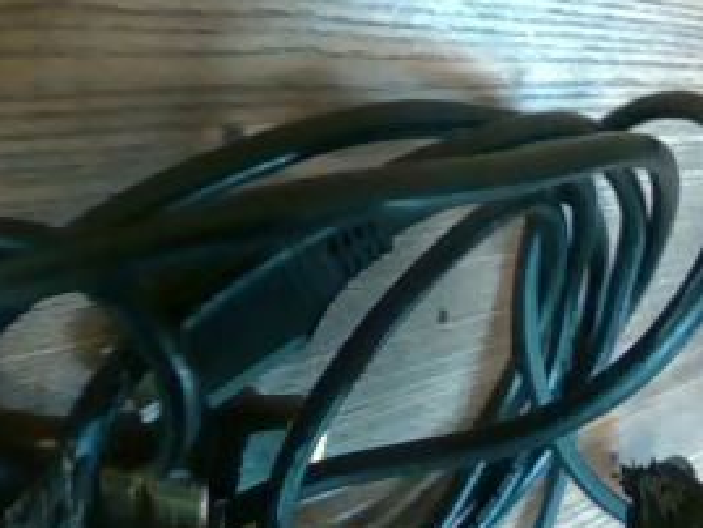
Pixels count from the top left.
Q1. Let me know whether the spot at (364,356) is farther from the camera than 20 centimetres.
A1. No.

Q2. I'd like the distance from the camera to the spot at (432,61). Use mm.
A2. 167 millimetres.

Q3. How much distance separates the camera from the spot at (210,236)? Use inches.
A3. 4.3 inches.

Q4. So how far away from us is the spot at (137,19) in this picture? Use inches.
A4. 5.0 inches.

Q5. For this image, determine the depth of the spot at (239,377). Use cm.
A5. 14.5 centimetres.

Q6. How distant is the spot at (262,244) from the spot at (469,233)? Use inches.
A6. 2.8 inches.

